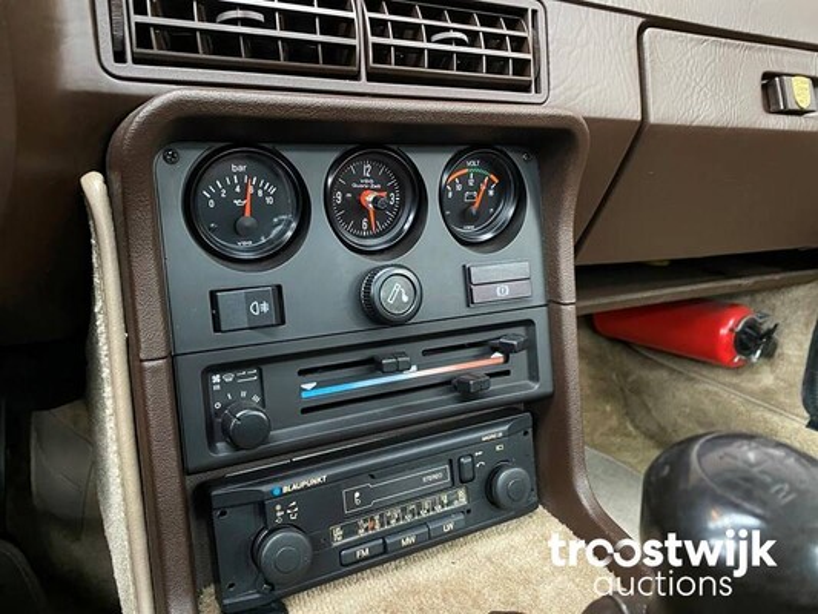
> In this picture, how far from the camera is the vent slat located at (450,49)?
A. 26.6 centimeters
B. 52.8 centimeters
C. 104.9 centimeters
D. 13.4 centimeters
B
> Tell me how far into the scene the spot at pixel (287,5) sits, measured from the camera.
A. 48.6 centimeters
B. 173.3 centimeters
C. 91.8 centimeters
A
> Give me the range from the camera to the instrument gauge cluster located at (352,200).
A. 53.4 centimeters
B. 95.2 centimeters
A
> The spot at pixel (174,298) or the spot at pixel (745,522): which one is nearer the camera?
A. the spot at pixel (745,522)
B. the spot at pixel (174,298)
A
